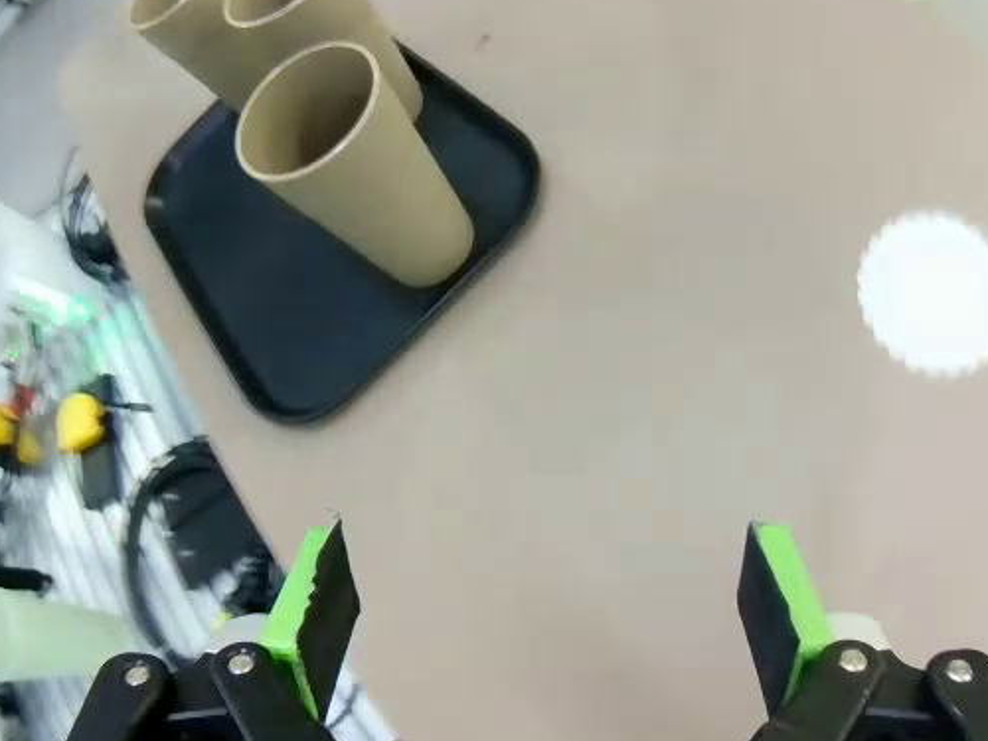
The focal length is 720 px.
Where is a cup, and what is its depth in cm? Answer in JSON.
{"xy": [330, 172], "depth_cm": 32.9}
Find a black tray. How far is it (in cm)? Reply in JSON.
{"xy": [303, 321], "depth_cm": 48.9}
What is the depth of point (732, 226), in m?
0.423
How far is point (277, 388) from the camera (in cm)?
47.7
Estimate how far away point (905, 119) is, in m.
0.410
